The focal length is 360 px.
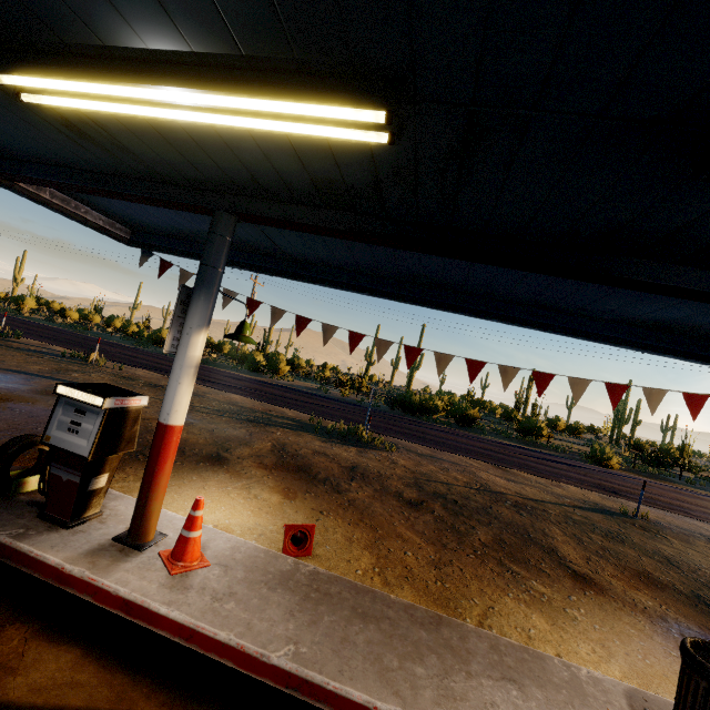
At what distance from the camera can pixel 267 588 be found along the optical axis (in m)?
3.79

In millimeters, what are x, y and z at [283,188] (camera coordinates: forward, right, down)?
(3605, -727, -1696)

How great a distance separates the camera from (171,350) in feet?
13.4

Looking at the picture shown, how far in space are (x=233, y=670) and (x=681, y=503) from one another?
60.1 ft

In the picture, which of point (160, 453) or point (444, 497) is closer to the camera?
point (160, 453)

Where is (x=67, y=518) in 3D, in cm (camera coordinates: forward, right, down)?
(399, -323, 184)

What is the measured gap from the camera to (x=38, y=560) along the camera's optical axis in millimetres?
3451

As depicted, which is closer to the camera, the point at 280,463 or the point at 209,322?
the point at 209,322

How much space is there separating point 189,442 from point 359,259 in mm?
5987

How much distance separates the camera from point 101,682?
2625 mm

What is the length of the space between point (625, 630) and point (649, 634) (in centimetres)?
40

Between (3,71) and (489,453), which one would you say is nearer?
(3,71)

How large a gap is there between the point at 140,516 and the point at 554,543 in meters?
7.51

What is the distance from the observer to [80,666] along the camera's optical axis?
107 inches

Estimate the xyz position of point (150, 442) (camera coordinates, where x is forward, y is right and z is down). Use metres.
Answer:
(7.69, -4.43, 1.89)

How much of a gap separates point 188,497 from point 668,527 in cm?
1272

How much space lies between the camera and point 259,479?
6.94 meters

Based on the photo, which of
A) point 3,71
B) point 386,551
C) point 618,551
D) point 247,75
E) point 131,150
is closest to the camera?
point 247,75

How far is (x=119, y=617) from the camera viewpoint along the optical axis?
3.22m

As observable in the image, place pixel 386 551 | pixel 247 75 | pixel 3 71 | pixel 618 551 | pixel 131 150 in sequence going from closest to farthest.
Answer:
pixel 247 75 → pixel 3 71 → pixel 131 150 → pixel 386 551 → pixel 618 551

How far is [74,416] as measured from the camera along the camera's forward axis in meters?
3.99

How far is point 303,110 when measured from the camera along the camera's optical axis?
2074 millimetres

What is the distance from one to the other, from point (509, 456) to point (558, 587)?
11.0m
